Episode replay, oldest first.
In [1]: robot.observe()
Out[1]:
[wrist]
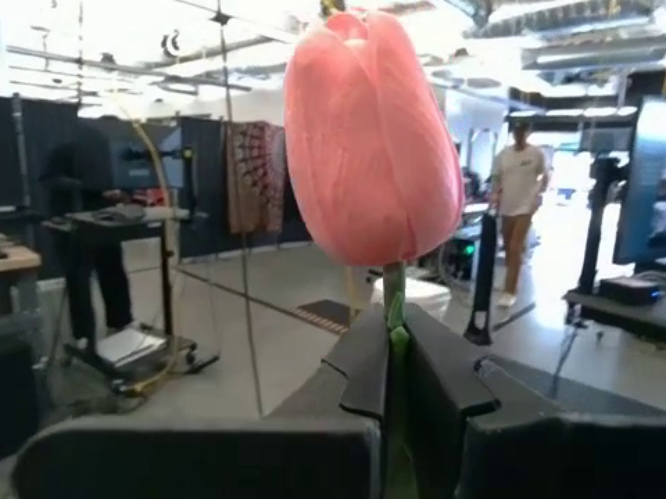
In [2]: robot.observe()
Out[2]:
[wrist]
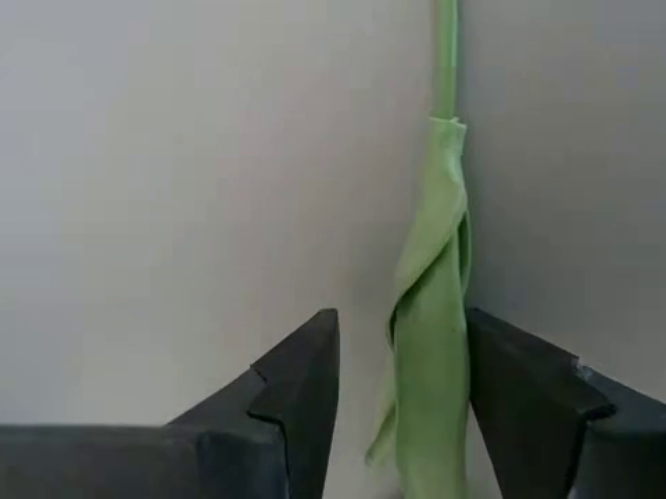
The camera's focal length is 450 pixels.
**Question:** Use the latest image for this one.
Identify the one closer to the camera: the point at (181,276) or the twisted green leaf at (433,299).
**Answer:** the twisted green leaf at (433,299)

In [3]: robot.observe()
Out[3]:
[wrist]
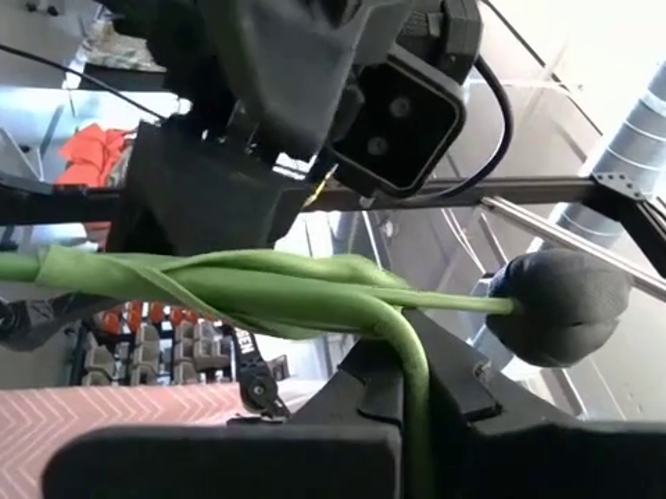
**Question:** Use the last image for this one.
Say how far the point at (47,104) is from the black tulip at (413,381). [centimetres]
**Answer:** 374 cm

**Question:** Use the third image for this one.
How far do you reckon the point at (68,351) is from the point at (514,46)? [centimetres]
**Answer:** 329 cm

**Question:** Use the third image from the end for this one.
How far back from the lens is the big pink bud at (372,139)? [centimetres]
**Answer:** 8 cm

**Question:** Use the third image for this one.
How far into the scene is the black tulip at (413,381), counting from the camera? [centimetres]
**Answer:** 7 cm

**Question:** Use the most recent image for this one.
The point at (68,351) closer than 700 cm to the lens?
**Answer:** yes

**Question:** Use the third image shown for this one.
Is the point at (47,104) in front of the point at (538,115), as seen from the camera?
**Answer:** no

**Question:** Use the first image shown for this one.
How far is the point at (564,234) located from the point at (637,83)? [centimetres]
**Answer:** 179 cm

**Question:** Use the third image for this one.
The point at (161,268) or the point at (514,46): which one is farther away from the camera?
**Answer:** the point at (514,46)

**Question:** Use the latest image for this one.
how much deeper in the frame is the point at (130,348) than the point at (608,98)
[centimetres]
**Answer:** 115 cm

